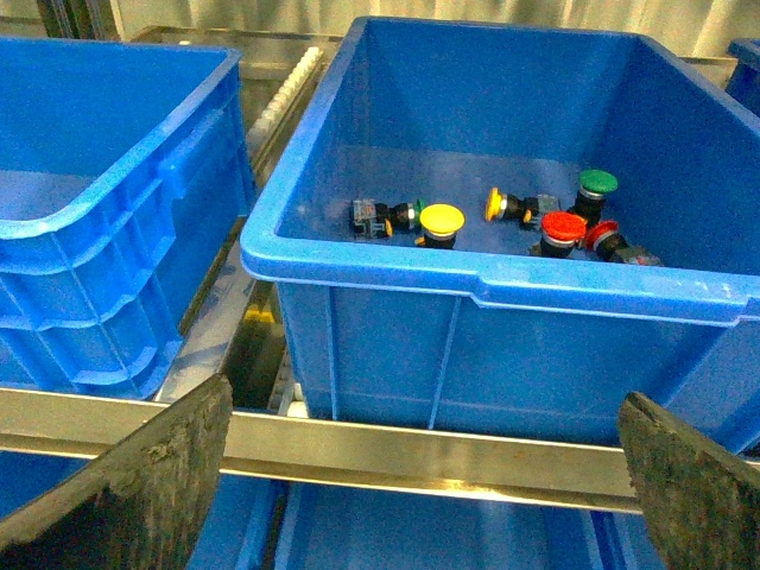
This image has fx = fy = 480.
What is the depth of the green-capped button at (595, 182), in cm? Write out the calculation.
Real size ~ 3.9 cm
Edge pixels: (581, 182), (616, 182)
Size in pixels = 616 - 581 = 35 px
Depth = focal length * real size / size in pixels = 480 * 3.9 / 35 = 53.5 cm
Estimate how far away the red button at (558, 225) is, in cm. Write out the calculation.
Real size ~ 4.2 cm
Edge pixels: (542, 223), (584, 229)
Size in pixels = sqrt((584 - 542)**2 + (229 - 223)**2) = 42 px
Depth = focal length * real size / size in pixels = 480 * 4.2 / 42 = 48.0 cm
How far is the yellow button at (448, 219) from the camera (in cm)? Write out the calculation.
Real size ~ 4.2 cm
Edge pixels: (420, 219), (464, 219)
Size in pixels = 464 - 420 = 44 px
Depth = focal length * real size / size in pixels = 480 * 4.2 / 44 = 45.8 cm
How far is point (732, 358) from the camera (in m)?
0.253
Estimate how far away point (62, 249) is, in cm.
25.2
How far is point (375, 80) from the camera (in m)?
0.625
